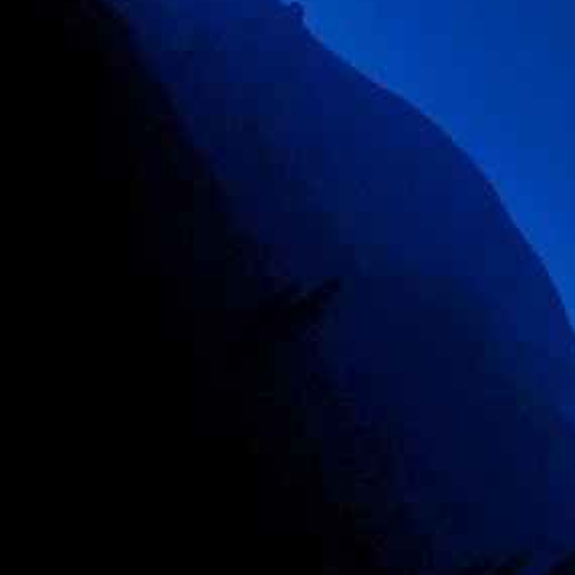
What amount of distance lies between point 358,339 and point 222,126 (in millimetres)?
22688

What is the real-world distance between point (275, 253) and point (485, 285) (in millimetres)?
39724

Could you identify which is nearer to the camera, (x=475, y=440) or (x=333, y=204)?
(x=475, y=440)

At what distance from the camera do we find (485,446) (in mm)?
51086

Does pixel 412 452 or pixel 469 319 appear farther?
pixel 469 319

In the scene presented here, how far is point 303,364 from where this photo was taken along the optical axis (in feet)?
96.7

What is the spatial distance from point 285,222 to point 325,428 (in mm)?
27486

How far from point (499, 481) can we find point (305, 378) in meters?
27.0

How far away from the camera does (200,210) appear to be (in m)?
25.4

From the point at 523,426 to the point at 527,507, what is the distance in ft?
27.1

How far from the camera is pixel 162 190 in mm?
22654

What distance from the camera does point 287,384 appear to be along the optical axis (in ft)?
89.7

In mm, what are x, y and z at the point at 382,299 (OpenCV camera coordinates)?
(8147, 870, 57965)

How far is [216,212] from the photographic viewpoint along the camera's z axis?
2662 centimetres

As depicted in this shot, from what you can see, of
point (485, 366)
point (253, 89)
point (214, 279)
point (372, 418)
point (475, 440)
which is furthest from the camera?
point (253, 89)

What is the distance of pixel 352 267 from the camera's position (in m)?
58.6

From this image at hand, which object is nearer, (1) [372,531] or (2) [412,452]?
(1) [372,531]

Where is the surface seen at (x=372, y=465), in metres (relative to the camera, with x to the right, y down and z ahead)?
(3.78, 8.01, 31.36)

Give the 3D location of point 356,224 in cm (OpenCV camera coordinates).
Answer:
(725, -687, 7001)

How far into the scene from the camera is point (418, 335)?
184 feet

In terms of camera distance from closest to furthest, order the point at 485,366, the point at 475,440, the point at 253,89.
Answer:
1. the point at 475,440
2. the point at 485,366
3. the point at 253,89

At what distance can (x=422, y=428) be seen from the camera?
48.1 meters

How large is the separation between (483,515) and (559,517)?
1050 cm
